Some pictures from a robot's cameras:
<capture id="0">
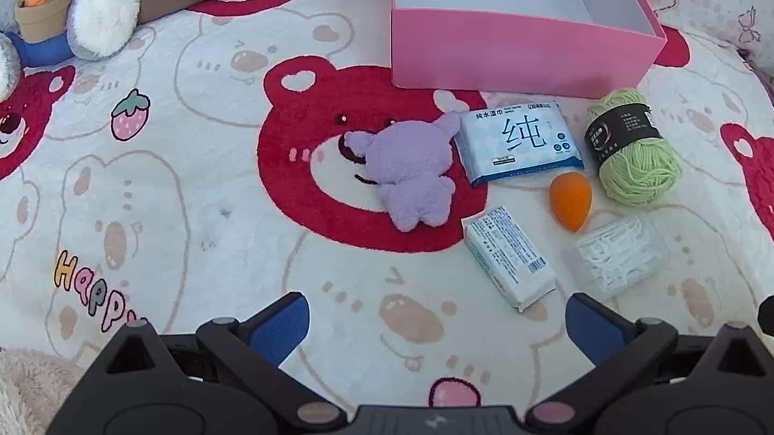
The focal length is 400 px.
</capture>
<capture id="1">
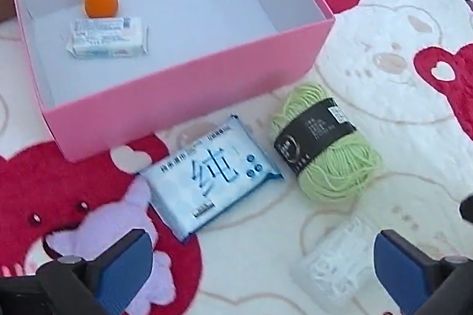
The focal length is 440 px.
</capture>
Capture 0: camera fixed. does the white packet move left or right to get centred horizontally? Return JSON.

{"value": "left"}

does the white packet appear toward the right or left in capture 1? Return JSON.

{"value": "left"}

